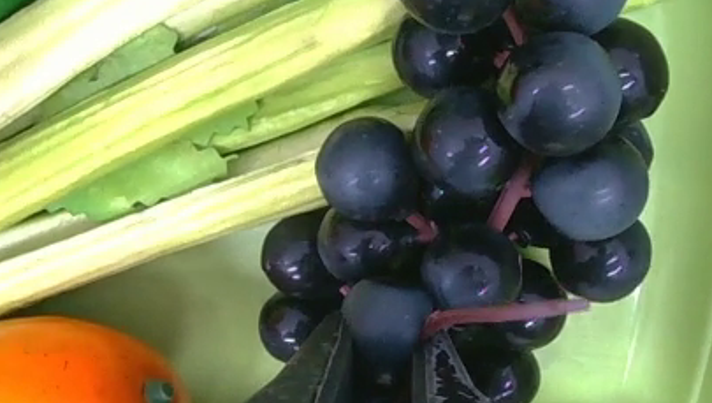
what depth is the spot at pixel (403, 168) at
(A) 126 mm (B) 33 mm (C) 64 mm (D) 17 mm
A
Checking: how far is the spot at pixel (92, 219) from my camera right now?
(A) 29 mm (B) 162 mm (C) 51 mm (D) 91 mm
B
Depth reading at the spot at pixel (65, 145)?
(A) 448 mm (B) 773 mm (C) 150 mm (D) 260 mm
C
